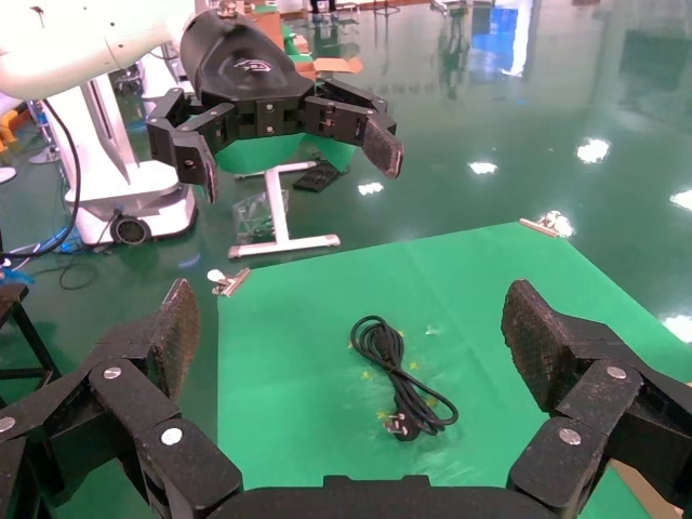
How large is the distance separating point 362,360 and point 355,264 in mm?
221

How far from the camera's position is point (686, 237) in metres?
1.91

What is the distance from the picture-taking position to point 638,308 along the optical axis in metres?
0.69

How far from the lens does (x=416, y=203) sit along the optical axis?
2.48 m

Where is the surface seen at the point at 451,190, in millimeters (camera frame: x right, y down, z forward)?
(550, -360, 2519)

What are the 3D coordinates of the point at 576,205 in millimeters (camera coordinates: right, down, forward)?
(1036, -240, 2183)

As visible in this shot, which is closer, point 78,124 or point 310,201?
point 78,124

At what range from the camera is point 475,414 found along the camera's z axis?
54.6 cm

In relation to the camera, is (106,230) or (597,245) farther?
(106,230)

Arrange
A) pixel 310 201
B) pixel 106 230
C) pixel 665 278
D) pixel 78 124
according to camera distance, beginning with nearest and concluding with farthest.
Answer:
1. pixel 665 278
2. pixel 78 124
3. pixel 106 230
4. pixel 310 201

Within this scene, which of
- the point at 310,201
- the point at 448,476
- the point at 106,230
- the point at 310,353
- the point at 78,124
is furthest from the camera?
the point at 310,201

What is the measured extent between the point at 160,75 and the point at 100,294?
9.204 feet

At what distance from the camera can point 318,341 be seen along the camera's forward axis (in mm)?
656

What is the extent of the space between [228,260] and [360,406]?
177.1 centimetres

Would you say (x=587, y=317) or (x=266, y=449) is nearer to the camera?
(x=266, y=449)

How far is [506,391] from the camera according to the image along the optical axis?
57.2 centimetres

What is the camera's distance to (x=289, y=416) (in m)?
0.55

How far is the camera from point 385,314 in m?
0.70

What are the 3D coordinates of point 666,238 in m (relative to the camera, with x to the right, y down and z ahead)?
(1.262, -0.083, 1.925)

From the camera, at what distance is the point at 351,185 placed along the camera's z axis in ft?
8.94

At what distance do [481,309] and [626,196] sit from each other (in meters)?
1.89

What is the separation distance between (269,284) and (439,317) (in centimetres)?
27.4

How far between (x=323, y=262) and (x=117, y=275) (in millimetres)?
1687
